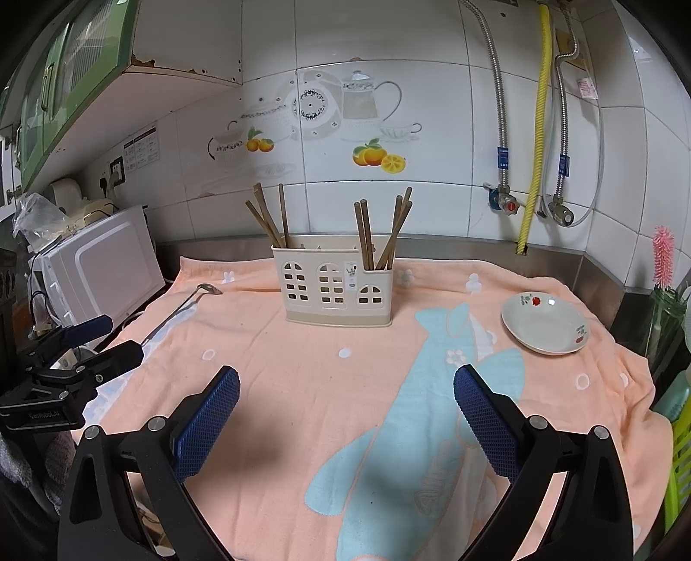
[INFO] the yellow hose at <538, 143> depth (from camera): 327 millimeters
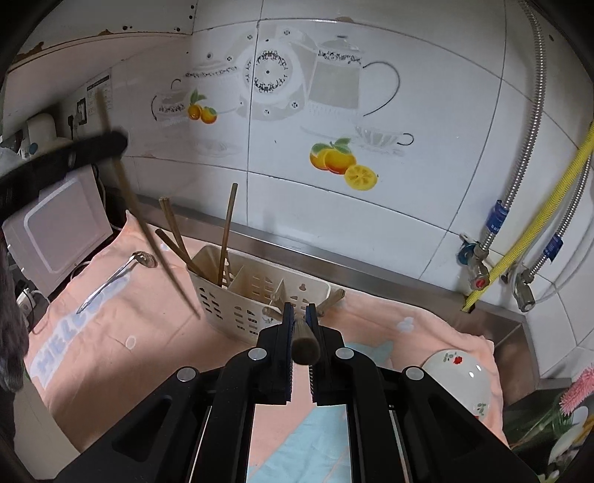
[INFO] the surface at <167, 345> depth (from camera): 332 millimeters
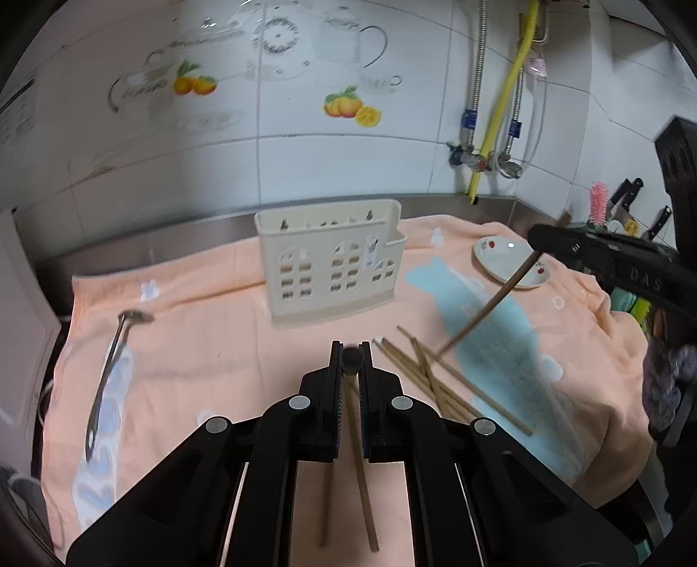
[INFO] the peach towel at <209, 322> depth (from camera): 337 millimeters
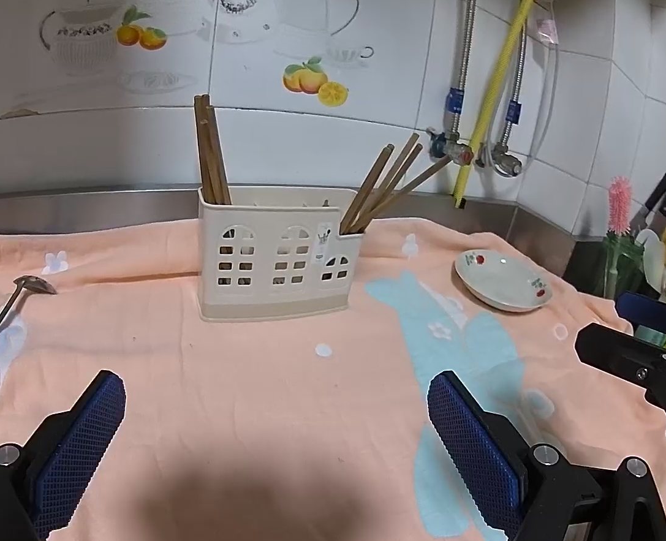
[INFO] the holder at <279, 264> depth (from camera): 415 millimeters
